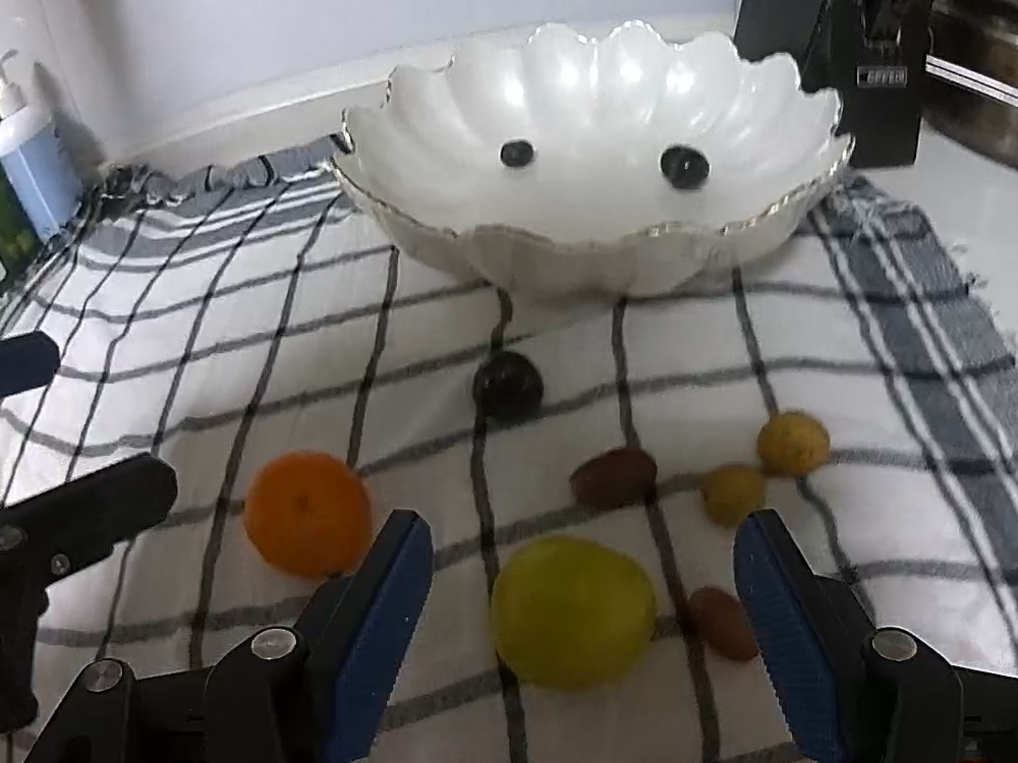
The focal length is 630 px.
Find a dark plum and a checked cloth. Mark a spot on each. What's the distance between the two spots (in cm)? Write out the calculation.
Dark plum: pixel (509, 387), depth ≈ 24.6 cm
Checked cloth: pixel (219, 283), depth ≈ 34.1 cm
Offset in the image plane ≈ 20.5 cm
Depth offset = 34.1 − 24.6 = 9.5 cm
Straight-line distance = √(offset in the image plane² + depth offset²) = √(20.5² + 9.5²) = 22.6 cm
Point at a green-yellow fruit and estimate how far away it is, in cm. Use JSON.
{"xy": [572, 610], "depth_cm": 15.6}
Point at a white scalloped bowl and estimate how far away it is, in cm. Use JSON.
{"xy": [555, 262], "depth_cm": 24.1}
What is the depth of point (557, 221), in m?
0.34
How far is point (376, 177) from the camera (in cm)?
32.3
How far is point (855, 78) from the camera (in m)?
0.34
